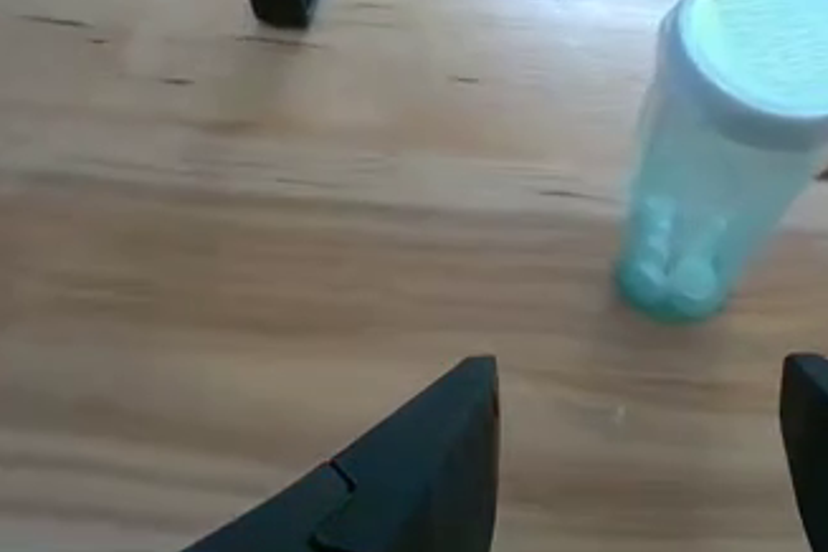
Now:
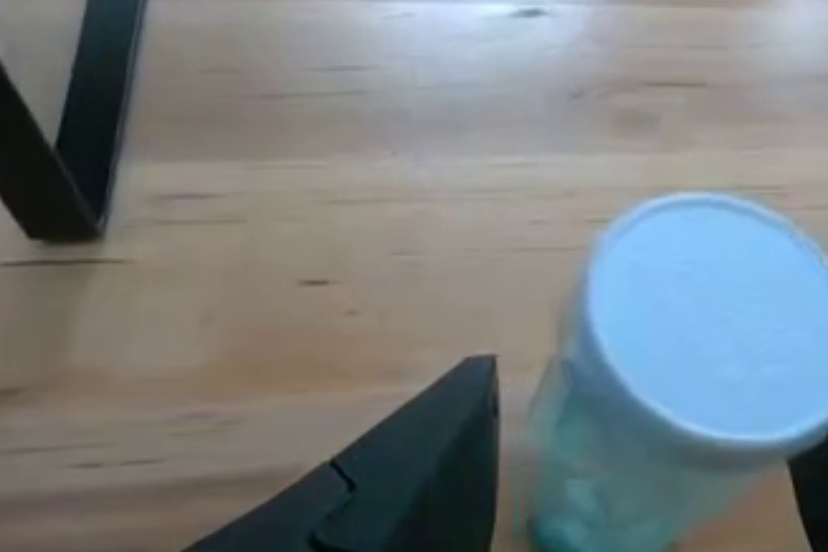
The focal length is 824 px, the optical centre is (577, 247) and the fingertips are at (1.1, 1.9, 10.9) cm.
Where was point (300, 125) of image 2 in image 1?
out of view
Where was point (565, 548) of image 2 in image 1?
[641, 280]
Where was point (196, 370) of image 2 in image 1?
[370, 129]
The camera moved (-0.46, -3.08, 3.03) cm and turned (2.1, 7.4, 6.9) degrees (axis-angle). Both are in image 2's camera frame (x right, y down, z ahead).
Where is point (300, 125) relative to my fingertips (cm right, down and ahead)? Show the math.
In image 1: out of view, so can't triangulate
Depth: about 15.8 cm
Right of the camera = (x - centre x) * depth / focal length = (300 - 577) * 15.8 / 824 = -5.3 cm
Down from the camera = (y - centre y) * depth / focal length = (125 - 247) * 15.8 / 824 = -2.3 cm
From the fingertips = (right, down, depth) - fingertips = (-5.3, -2.3, 15.8) - (1.1, 1.9, 10.9) = (-6.4, -4.2, 4.9) cm
Between the fingers? no
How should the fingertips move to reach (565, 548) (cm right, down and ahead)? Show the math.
In image 1: (641, 280)
Lens distortion: small
Without the rotation = (641, 280) rotated by (-2.1, -7.4, -6.9) degrees = (540, 309)
Parallax in y = 309 - 548 = -239 px
Pixels from centre = 309 - 247 = 62 px
Depth = (focal length * move down - pixels from centre * move ahead) / parallax = (824 * (-3.08) - 62 * 3.03) / (-239) = (-2537.92 - 187.86) / (-239) = -2725.78 / (-239) = 11.4 cm
Right of the camera = (x - centre x) * depth / focal length = (565 - 577) * 11.4 / 824 = -0.2 cm
Down from the camera = (y - centre y) * depth / focal length = (548 - 247) * 11.4 / 824 = 4.2 cm
From the fingertips = (right, down, depth) - fingertips = (-0.2, 4.2, 11.4) - (1.1, 1.9, 10.9) = (-1.3, 2.3, 0.5) cm
Between the fingers? no
